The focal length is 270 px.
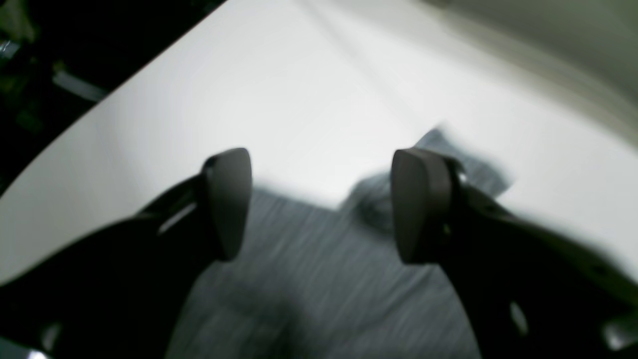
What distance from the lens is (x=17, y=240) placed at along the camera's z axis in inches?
7.65

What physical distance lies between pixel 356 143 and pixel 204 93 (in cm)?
16.9

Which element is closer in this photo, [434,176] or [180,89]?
[434,176]

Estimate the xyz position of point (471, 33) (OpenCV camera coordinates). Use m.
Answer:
(0.228, -0.231, 0.417)

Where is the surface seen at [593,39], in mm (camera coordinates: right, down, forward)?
(384, -203, 377)

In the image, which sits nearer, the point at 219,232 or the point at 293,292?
the point at 219,232

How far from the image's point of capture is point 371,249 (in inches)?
9.11

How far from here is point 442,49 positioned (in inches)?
15.27

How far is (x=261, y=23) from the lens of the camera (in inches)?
13.97

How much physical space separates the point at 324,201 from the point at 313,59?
0.193 metres

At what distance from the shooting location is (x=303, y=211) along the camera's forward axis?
9.42 inches

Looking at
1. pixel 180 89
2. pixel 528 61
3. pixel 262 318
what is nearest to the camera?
pixel 262 318

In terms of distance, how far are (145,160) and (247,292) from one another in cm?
14.8

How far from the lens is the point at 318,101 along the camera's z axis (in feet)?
0.990

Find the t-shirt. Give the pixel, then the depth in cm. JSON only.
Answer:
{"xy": [319, 278], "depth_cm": 21.4}

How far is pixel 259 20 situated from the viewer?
0.358 meters

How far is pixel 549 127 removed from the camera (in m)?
0.342

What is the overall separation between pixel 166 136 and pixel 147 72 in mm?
92
